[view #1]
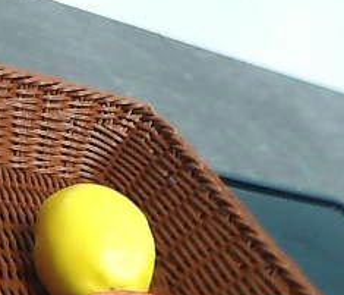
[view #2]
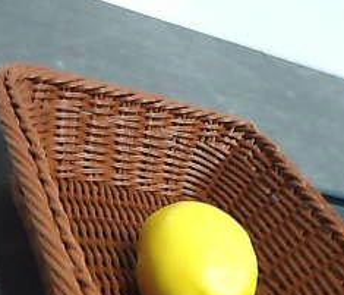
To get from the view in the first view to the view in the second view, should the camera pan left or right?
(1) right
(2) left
(2)
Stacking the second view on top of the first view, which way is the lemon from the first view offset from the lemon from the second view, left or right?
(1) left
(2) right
(1)
